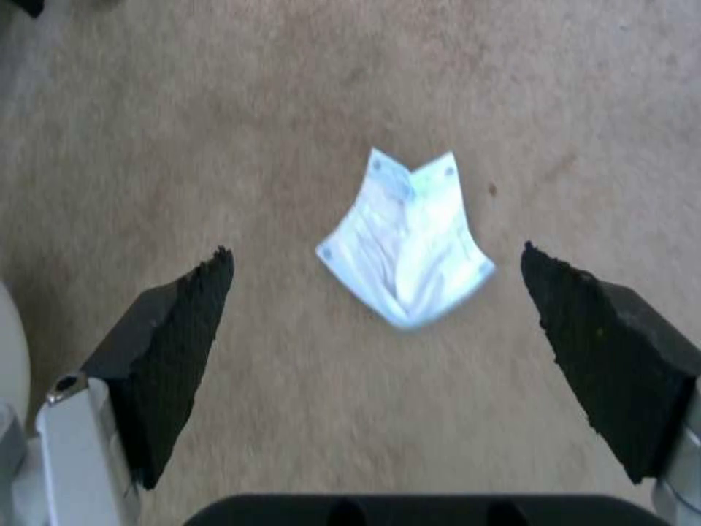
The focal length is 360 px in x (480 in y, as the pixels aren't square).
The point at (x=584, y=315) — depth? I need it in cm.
9.7cm
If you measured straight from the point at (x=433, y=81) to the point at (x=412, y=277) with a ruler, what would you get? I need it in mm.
135mm
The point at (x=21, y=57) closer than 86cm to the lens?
Yep
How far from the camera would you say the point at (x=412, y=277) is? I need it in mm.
296mm
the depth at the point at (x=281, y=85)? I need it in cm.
35.7cm
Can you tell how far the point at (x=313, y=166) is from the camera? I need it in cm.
33.9cm
